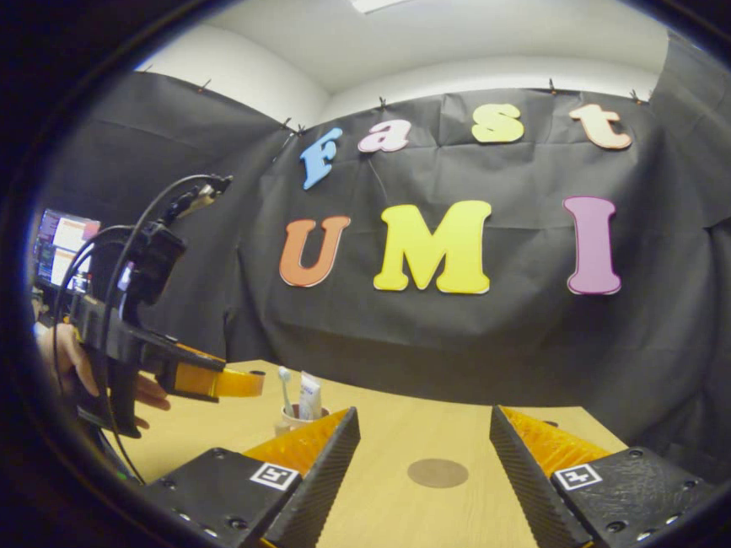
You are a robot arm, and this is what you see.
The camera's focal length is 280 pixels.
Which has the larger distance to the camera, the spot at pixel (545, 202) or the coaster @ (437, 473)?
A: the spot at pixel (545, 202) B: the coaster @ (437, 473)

A: the spot at pixel (545, 202)

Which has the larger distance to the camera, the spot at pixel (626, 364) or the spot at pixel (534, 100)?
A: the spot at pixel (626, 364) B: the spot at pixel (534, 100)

B: the spot at pixel (534, 100)

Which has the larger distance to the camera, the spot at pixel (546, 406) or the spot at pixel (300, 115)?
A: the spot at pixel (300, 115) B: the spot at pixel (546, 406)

A: the spot at pixel (300, 115)

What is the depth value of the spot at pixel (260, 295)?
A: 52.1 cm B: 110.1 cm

B: 110.1 cm

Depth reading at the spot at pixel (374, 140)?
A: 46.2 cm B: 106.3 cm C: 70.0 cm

B: 106.3 cm

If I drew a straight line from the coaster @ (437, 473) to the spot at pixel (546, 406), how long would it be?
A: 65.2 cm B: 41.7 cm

B: 41.7 cm

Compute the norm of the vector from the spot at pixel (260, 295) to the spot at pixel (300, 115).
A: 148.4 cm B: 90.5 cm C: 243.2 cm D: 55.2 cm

A: 148.4 cm

